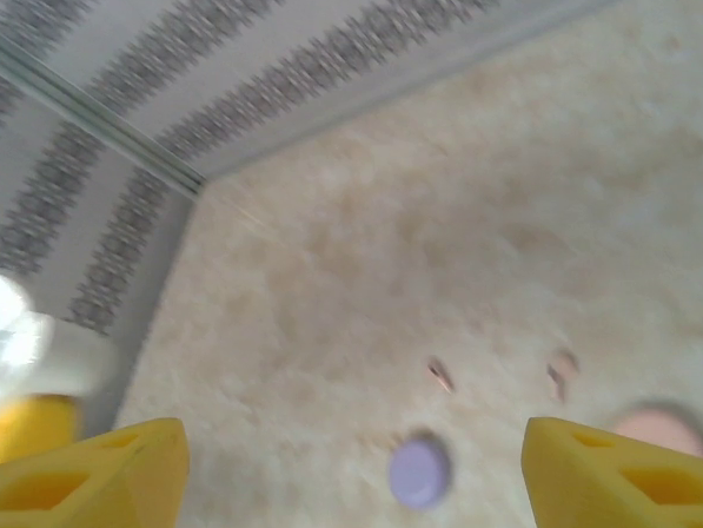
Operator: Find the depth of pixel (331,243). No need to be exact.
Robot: Approximately 0.56 m.
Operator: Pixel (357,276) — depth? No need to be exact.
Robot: Approximately 0.51 m.
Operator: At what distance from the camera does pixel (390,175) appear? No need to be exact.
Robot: Approximately 0.55 m.
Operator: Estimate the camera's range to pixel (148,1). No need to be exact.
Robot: Approximately 0.59 m.
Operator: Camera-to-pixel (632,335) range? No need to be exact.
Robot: Approximately 0.31 m.
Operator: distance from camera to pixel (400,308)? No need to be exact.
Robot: Approximately 0.45 m.
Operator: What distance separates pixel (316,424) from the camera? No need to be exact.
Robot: Approximately 0.45 m.
